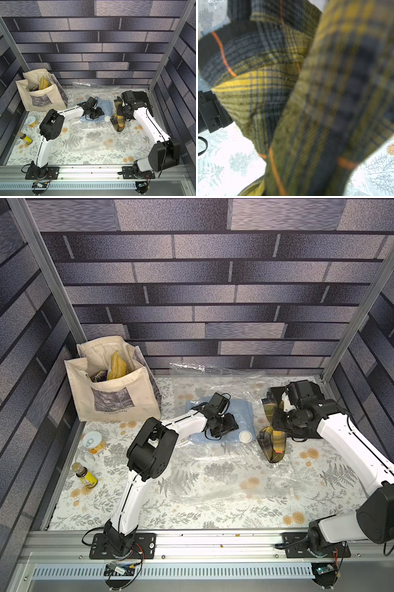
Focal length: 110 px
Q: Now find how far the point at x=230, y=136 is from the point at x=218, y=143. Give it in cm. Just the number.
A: 5.1
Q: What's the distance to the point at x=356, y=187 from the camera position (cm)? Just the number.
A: 24.6
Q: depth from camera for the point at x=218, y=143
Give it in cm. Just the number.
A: 32.2
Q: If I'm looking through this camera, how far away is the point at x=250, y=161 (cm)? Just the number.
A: 30.0
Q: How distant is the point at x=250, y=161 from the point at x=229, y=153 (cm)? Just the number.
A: 7.2
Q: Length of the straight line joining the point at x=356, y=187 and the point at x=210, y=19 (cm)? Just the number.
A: 55.5
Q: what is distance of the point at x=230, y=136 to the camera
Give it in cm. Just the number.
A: 31.2
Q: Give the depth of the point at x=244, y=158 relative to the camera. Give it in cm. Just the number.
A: 30.4
